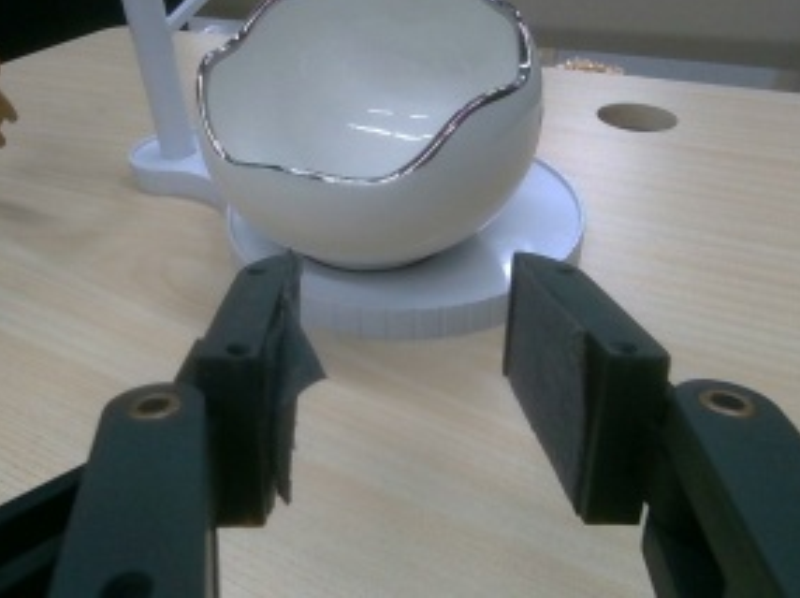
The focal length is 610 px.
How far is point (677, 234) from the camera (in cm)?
28.7
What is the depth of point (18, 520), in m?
0.06
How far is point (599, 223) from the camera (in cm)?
29.7
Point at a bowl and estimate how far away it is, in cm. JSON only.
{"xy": [369, 88], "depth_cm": 28.4}
